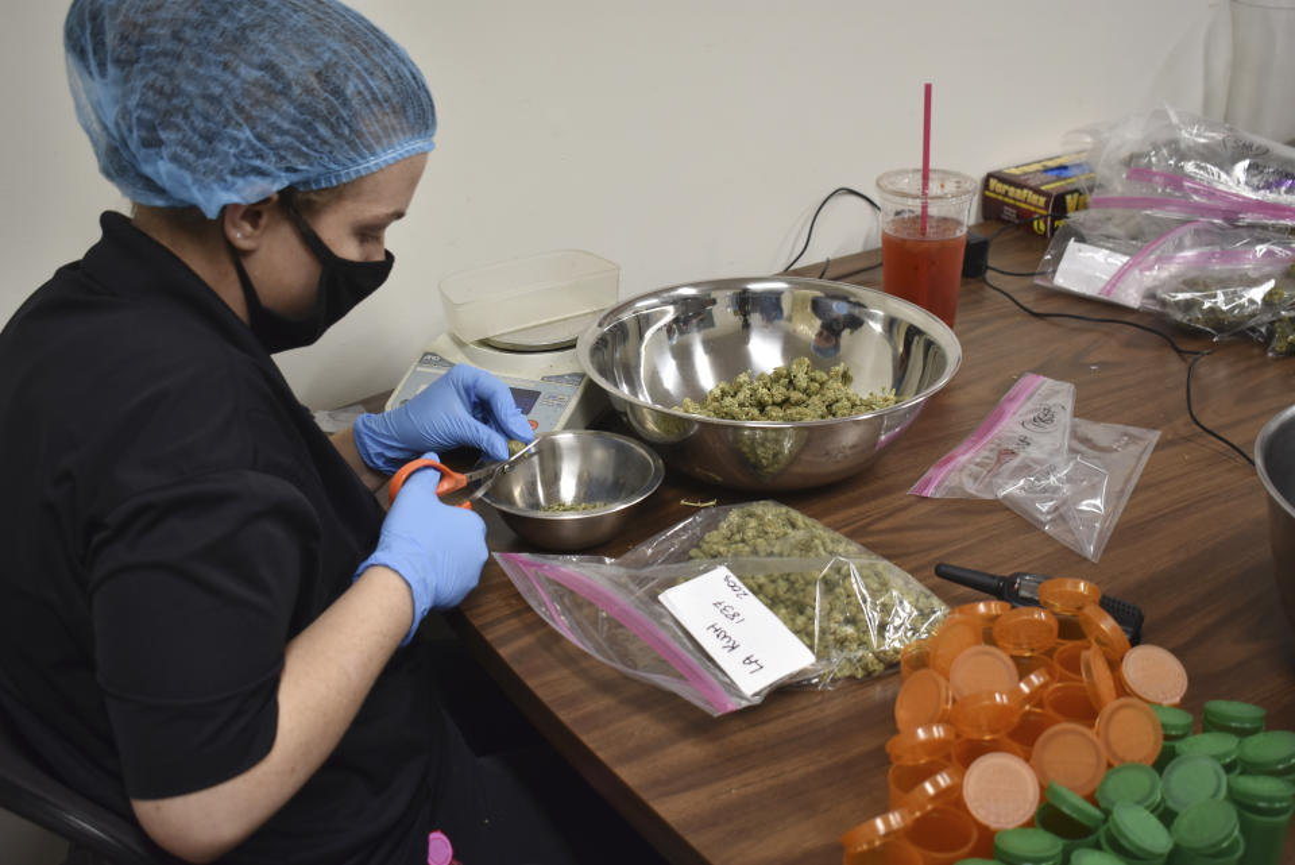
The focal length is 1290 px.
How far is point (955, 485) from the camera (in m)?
1.144
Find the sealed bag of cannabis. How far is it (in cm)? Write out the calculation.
Pixel: (734, 606)
Edge pixels: (520, 590), (944, 610)
Size in pixels = sqrt((944 - 520)^2 + (610 - 590)^2) = 424 px
Real size: about 32.2 cm
Depth = focal length * real size / size in pixels = 1290 * 32.2 / 424 = 98.0 cm
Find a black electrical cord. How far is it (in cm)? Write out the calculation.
Pixel: (1124, 323)
Edge pixels: (989, 239), (1253, 460)
Size in pixels = sqrt((1253 - 989)^2 + (460 - 239)^2) = 344 px
Real size: about 36.0 cm
Depth = focal length * real size / size in pixels = 1290 * 36.0 / 344 = 135.0 cm
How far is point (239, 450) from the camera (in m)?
0.823
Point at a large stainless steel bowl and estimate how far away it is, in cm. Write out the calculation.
Pixel: (762, 342)
Edge pixels: (584, 369), (954, 371)
Size in pixels = sqrt((954 - 584)^2 + (371 - 369)^2) = 370 px
Real size: about 36.8 cm
Depth = focal length * real size / size in pixels = 1290 * 36.8 / 370 = 128.3 cm
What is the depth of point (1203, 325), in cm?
137.3
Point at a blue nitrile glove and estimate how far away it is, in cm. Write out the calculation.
Pixel: (430, 545)
Edge pixels: (424, 455), (440, 609)
Size in pixels = sqrt((440 - 424)^2 + (609 - 455)^2) = 155 px
Real size: about 11.8 cm
Depth = focal length * real size / size in pixels = 1290 * 11.8 / 155 = 98.2 cm
